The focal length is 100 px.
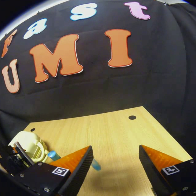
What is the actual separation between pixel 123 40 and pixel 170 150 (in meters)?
0.697

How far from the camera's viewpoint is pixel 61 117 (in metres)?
0.699

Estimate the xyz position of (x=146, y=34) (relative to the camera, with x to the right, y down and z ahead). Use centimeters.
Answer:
(29.3, -49.4, 45.8)

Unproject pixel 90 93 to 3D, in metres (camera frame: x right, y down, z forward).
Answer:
(-0.047, -0.030, 0.627)

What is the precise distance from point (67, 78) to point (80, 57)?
0.163 m

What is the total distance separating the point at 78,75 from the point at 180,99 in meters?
0.716

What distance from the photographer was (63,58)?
511 millimetres

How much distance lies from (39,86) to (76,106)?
12.06 inches

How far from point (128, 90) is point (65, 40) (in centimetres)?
54.9

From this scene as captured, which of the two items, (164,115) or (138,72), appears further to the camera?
(164,115)

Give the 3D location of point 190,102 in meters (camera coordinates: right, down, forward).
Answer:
(0.615, 0.018, 0.432)

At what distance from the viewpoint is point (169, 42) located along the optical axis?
1.432ft

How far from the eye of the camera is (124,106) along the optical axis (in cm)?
68.3

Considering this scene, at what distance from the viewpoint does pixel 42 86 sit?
0.579 m

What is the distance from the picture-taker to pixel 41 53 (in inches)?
18.95

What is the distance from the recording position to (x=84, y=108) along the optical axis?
0.673 meters

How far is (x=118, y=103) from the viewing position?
667 mm

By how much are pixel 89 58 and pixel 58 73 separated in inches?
8.51

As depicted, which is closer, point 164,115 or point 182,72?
point 182,72

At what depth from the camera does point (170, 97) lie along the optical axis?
593mm

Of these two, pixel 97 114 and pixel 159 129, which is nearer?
pixel 159 129
